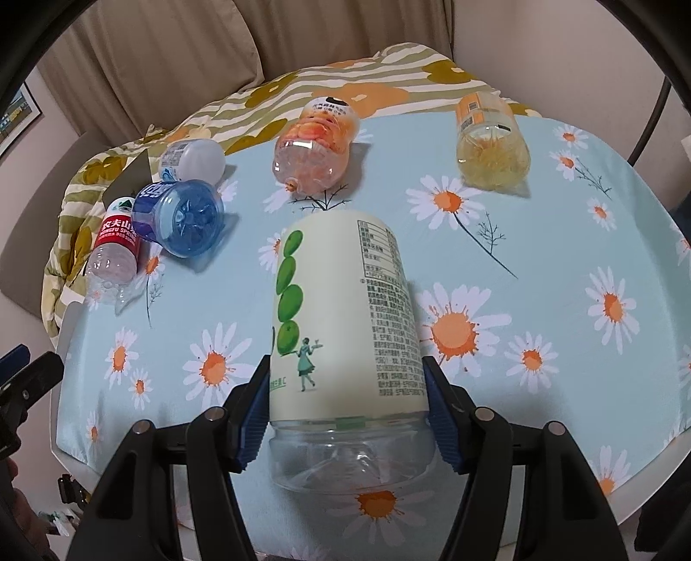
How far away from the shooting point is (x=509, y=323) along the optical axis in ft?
0.44

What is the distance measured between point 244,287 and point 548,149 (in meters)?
0.33

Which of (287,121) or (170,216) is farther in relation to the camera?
(287,121)

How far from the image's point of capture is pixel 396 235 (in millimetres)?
177

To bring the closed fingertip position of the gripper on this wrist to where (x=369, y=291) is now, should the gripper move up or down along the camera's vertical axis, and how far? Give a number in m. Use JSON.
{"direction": "up", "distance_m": 0.037}

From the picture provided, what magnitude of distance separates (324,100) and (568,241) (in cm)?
23.1

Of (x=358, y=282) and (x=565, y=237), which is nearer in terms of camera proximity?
(x=358, y=282)

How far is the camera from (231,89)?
37.98 inches

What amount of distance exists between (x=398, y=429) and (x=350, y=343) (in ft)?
0.10

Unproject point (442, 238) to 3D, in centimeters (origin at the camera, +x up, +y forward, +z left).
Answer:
(3.7, 16.9, -6.5)

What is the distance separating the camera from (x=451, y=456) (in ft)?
0.22

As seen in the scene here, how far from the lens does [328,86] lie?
692mm

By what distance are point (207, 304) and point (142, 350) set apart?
3.33 inches

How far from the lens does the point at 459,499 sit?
3.81 inches

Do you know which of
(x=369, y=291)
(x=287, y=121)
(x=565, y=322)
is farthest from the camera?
(x=287, y=121)

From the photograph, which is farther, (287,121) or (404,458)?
(287,121)

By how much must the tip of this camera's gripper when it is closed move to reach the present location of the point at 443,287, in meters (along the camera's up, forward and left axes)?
(0.040, 0.024, -0.057)

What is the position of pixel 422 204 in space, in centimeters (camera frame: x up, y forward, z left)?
(6.7, 18.5, -5.6)

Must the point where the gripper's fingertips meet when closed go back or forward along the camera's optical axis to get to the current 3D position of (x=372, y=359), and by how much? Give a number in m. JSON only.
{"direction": "back", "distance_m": 0.049}

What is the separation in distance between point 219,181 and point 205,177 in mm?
22

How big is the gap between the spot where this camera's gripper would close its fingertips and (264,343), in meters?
0.06

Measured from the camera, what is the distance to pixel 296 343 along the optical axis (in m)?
0.09

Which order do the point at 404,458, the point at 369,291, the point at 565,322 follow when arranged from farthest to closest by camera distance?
the point at 565,322 → the point at 369,291 → the point at 404,458

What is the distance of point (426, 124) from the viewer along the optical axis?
0.24 m

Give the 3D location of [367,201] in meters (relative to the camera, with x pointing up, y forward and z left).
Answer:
(0.071, 0.196, -0.016)

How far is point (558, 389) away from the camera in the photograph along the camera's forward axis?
109mm

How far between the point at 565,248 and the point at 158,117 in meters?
1.89
